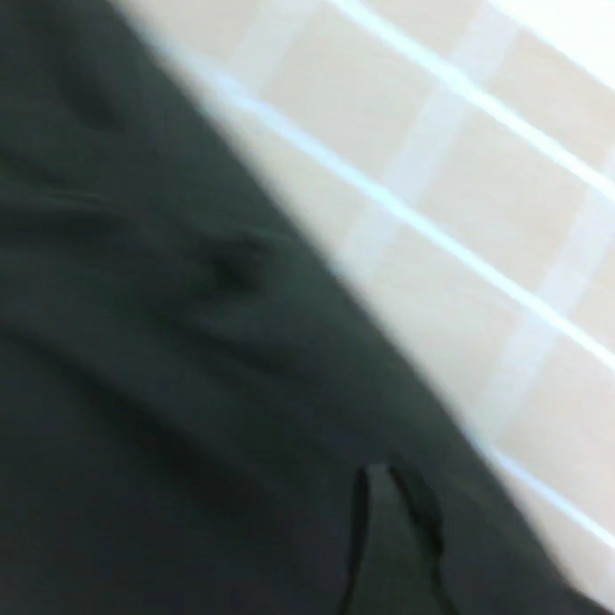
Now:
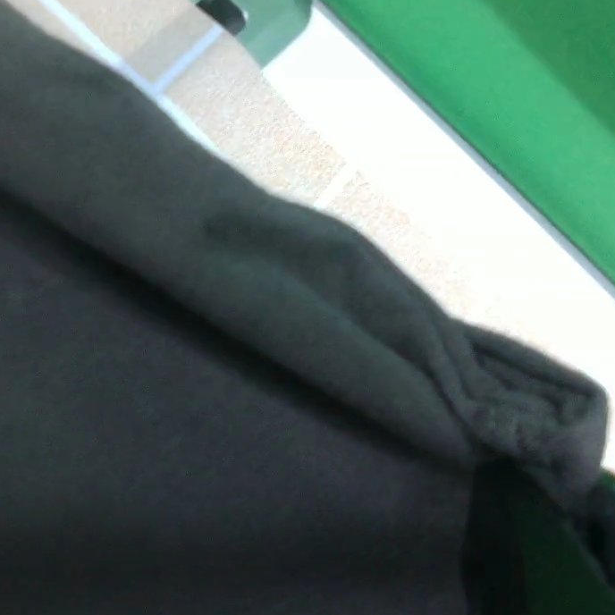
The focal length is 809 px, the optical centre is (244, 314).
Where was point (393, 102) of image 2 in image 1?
out of view
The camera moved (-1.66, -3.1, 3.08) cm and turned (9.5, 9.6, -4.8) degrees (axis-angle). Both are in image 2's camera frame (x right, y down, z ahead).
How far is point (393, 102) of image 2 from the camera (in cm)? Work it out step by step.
Match in image 1: out of view, so can't triangulate
Depth by eye ≈ 20.4 cm
